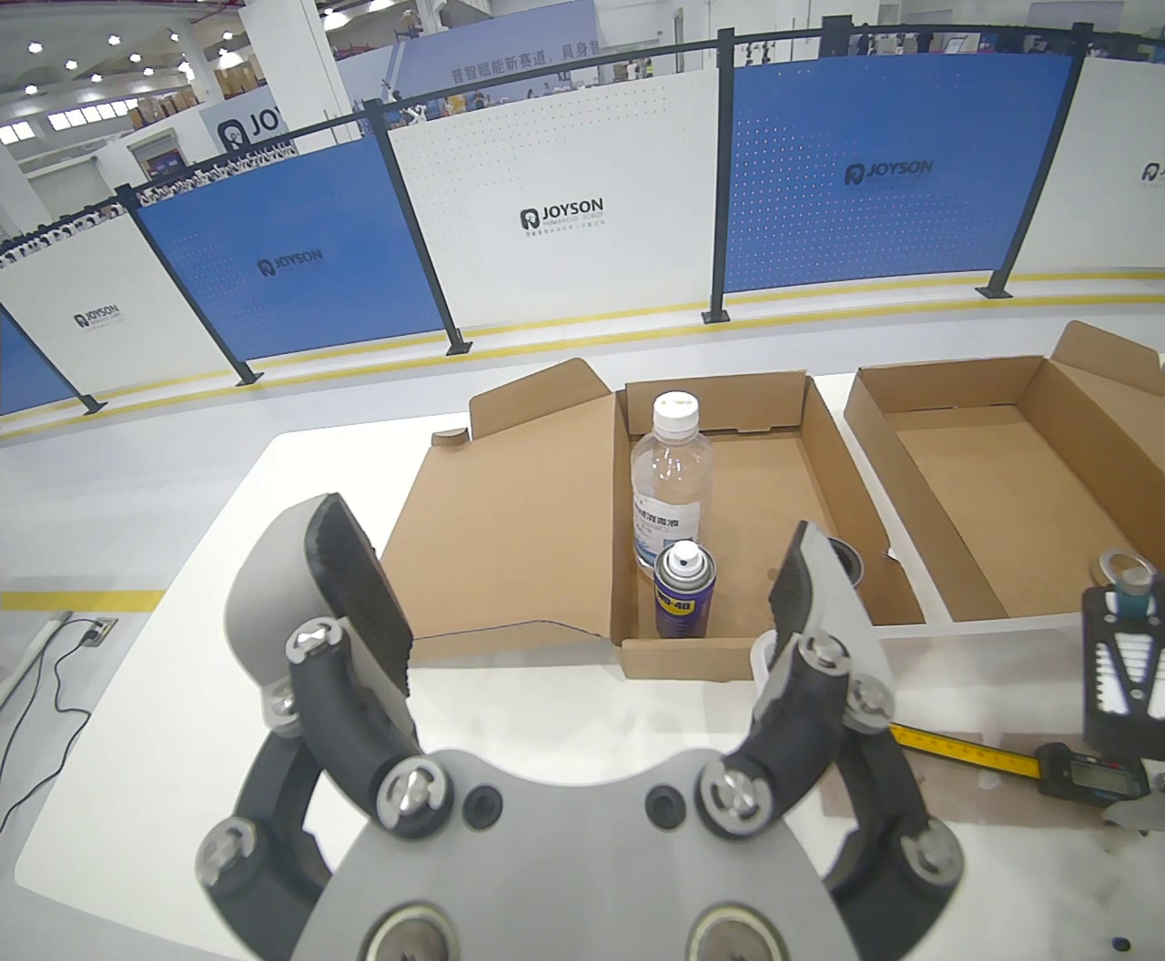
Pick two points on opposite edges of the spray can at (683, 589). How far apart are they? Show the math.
True size ≈ 4.1 cm
Endpoints: (654, 589), (714, 589)
Apparent size = 714 − 654 = 60 px
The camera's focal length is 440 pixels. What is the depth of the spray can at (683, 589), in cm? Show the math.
Distance from the camera = focal length × true size / apparent size = 440 × 4.1 / 60 = 30.1 cm
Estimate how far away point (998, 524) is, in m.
0.390
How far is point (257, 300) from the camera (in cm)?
243.6
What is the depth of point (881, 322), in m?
2.055
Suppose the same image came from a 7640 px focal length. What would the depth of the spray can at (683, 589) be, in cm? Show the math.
Distance from the camera = focal length × true size / apparent size = 7640 × 4.1 / 60 = 522.1 cm
